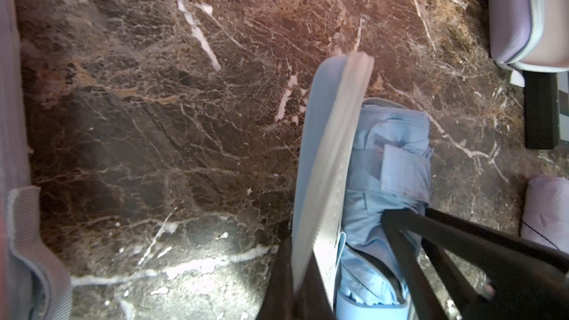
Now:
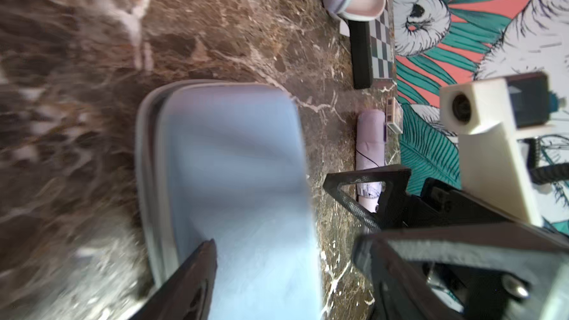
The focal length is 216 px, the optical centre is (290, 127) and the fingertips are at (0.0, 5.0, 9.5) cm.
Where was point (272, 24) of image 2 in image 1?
[434, 69]
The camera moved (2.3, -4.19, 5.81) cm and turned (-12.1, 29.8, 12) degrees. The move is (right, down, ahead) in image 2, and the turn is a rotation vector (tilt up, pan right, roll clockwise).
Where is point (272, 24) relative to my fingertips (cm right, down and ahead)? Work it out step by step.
Same point in image 1: (434, 69)
Lens distortion: small, but non-square pixels can throw off triangulation
Depth ≈ 21.1 cm
Right of the camera ≈ -1.7 cm
Down from the camera ≈ -9.4 cm
Offset = (right, down, depth) − fingertips = (-1.7, -9.4, 21.1) − (0.0, 5.0, 9.5) = (-1.7, -14.4, 11.6) cm
If I closed now, would that point be between the fingertips? no
